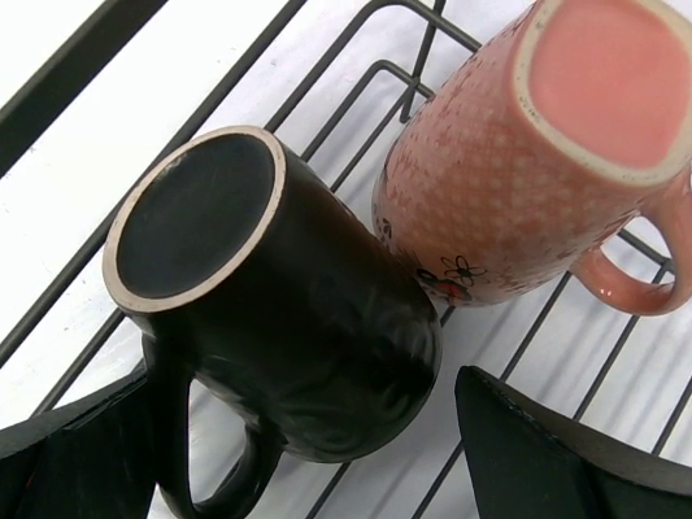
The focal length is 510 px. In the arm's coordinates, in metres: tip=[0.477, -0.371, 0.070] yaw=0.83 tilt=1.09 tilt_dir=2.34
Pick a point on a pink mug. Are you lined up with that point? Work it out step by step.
Pink mug: pixel (545, 156)
Spot straight below the gripper: (315, 375)
Offset right in the picture ≈ 0.043 m
Offset up in the picture ≈ 0.039 m
Picture right, in the arm's axes = (cos(yaw), sin(yaw)) = (cos(0.83), sin(0.83)) = (0.675, 0.738)
Picture up, in the arm's axes = (-sin(yaw), cos(yaw)) = (-0.738, 0.675)
Move = offset right × picture right + offset up × picture up = 0.043 × (0.675, 0.738) + 0.039 × (-0.738, 0.675) = (0.000, 0.058) m
New position = tip + move = (0.477, -0.371) + (0.000, 0.058) = (0.477, -0.313) m
Distance to move = √(0.000² + 0.058²) = 0.058 m
Lined up (within 0.02 m)? 0.058 ≥ 0.02, so no
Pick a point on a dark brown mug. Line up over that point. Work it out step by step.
Dark brown mug: pixel (273, 299)
Spot straight below the gripper: (315, 375)
Offset right in the picture ≈ -0.012 m
Offset up in the picture ≈ 0.010 m
Picture right, in the arm's axes = (cos(yaw), sin(yaw)) = (cos(0.83), sin(0.83)) = (0.675, 0.738)
Picture up, in the arm's axes = (-sin(yaw), cos(yaw)) = (-0.738, 0.675)
Move = offset right × picture right + offset up × picture up = -0.012 × (0.675, 0.738) + 0.010 × (-0.738, 0.675) = (-0.015, -0.002) m
New position = tip + move = (0.477, -0.371) + (-0.015, -0.002) = (0.462, -0.373) m
Distance to move = √((-0.015)² + (-0.002)²) = 0.015 m
Lined up before the move (within 0.02 m)? 0.015 < 0.02, so yes
